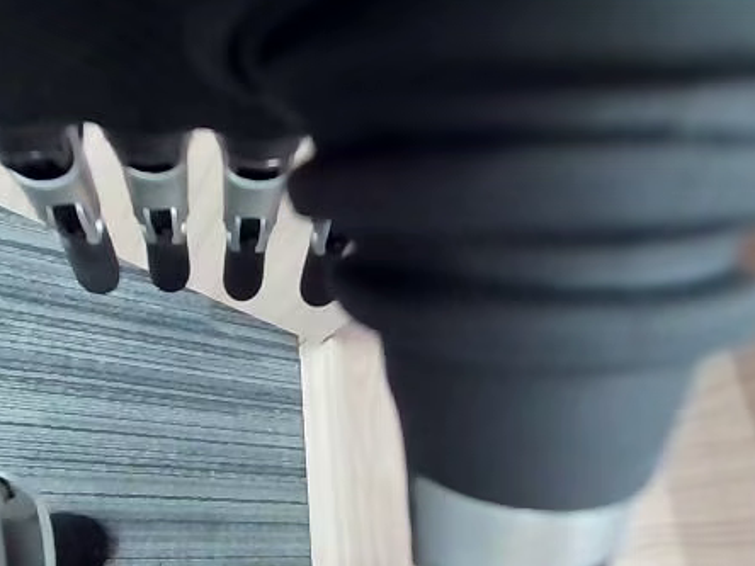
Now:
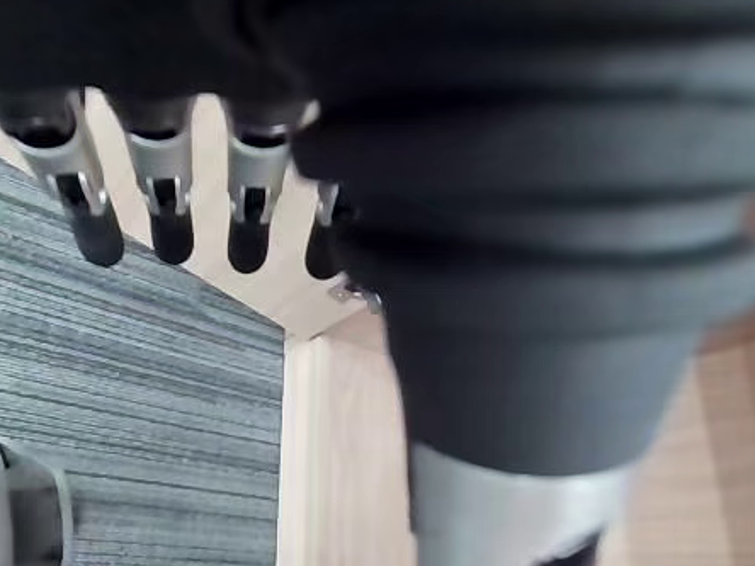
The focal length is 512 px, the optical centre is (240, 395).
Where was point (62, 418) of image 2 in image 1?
[92, 445]
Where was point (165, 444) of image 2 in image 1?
[192, 459]
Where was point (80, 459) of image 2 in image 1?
[113, 482]
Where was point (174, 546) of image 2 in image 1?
[210, 558]
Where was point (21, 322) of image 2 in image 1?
[46, 359]
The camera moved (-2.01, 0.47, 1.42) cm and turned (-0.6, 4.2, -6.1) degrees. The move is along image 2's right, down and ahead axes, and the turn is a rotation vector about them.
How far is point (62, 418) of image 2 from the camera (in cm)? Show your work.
Same point in image 1: (92, 445)
Lens distortion: small
With the camera's turn undone = (92, 445) rotated by (0.6, -4.2, 6.1) degrees = (46, 422)
Parallax in x = 46 - 62 = -16 px
Pixels from centre = 46 - 240 = -194 px
Depth = (focal length * move right - pixels from centre * move ahead) / parallax = (512 * (-2.01) - (-194) * 1.42) / (-16) = (-1029.12 - (-275.48)) / (-16) = -753.64 / (-16) = 47.1 cm
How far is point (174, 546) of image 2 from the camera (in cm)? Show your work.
Same point in image 1: (210, 558)
Lens distortion: small
With the camera's turn undone = (210, 558) rotated by (0.6, -4.2, 6.1) degrees = (155, 547)
Parallax in x = 155 - 174 = -19 px
Pixels from centre = 155 - 240 = -85 px
Depth = (focal length * move right - pixels from centre * move ahead) / parallax = (512 * (-2.01) - (-85) * 1.42) / (-19) = (-1029.12 - (-120.7)) / (-19) = -908.42 / (-19) = 47.8 cm
